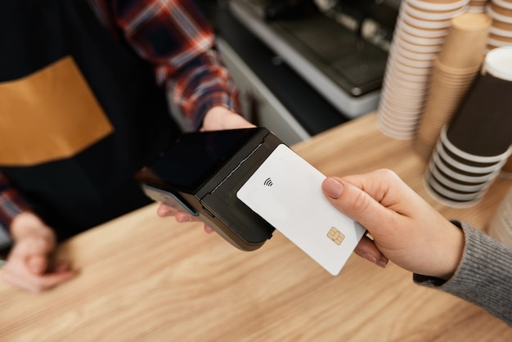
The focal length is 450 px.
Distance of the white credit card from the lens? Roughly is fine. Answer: 0.28m.
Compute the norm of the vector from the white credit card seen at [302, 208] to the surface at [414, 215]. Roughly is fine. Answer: 0.07m.
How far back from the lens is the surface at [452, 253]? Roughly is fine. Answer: 0.29m.
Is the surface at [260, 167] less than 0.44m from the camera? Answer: Yep.
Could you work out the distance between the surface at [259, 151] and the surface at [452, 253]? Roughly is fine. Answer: 0.14m.
